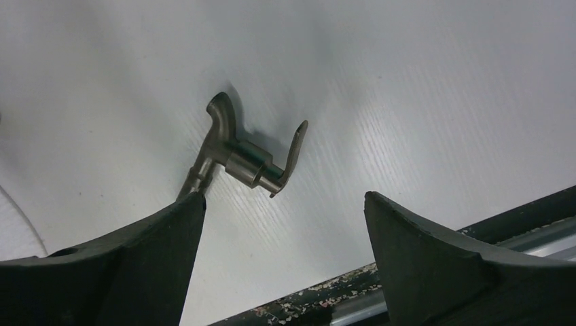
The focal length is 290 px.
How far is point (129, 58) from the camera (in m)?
0.22
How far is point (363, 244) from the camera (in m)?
0.25
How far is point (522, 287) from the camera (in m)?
0.05
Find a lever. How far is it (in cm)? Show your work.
Location: (229, 152)
Opposite edges: (202, 146), (290, 174)
Size in the image = √((290 - 202)² + (174 - 146)²) = 92 px
Physical size ≈ 6.9 cm
Distance from the camera = focal length · physical size / size in the image = 290 · 6.9 / 92 = 21.8 cm
